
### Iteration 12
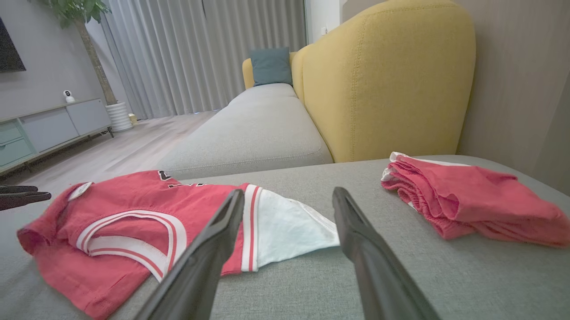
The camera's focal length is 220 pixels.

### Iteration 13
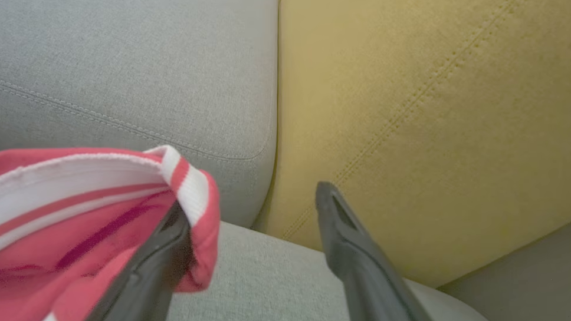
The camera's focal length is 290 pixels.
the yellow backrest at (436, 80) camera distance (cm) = 26.7
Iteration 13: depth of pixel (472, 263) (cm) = 43.2
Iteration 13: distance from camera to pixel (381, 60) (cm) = 31.4
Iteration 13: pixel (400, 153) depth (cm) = 30.5
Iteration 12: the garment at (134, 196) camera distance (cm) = 29.5
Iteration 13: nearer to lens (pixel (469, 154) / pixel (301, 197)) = pixel (469, 154)
